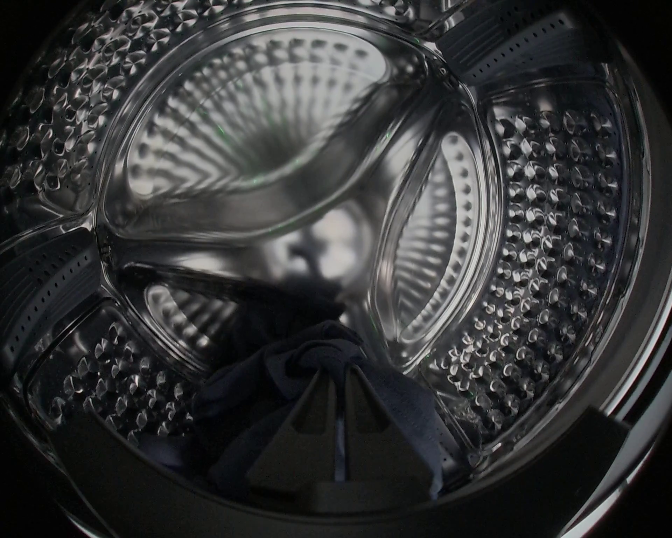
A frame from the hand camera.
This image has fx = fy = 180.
Between the spot at (x=169, y=295) and the spot at (x=473, y=412), the nearer to the camera turns out to be the spot at (x=169, y=295).
The spot at (x=500, y=294) and the spot at (x=169, y=295) sit about 47.0cm from each other.
The picture puts the spot at (x=500, y=294) at a depth of 24.3cm.
